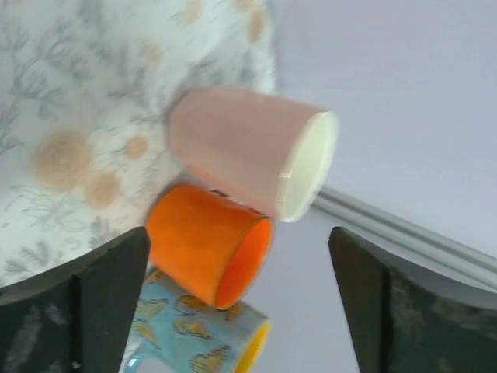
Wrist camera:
[request] Where would the orange cup be in the camera's coordinate system (x right, y down, z forward)? Give x, y, z in centimeters.
[reply] (-2.2, 3.3, 25.9)
